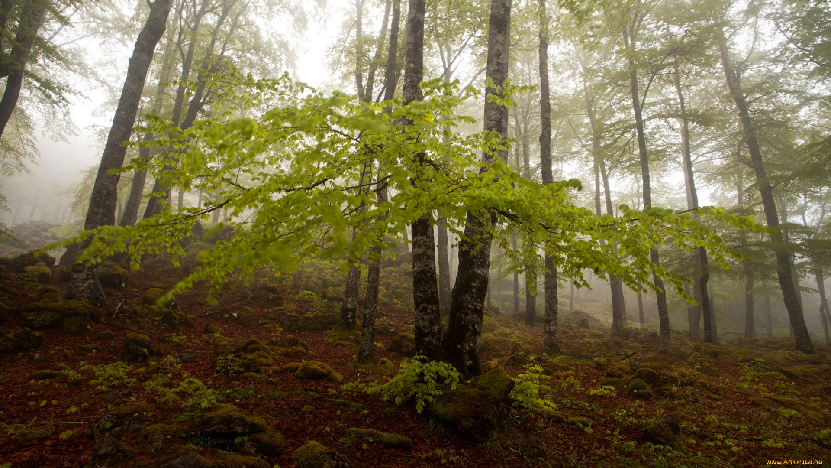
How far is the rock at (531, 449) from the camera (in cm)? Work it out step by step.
Endpoints: (518, 439), (544, 457)
True size ≈ 41.2 cm
Size in pixels = √((544 − 518)² + (457 − 439)²) = 32 px
Focal length ≈ 310 px
Depth = focal length × true size ÷ size in pixels = 310 × 41.2 ÷ 32 = 399.1 cm
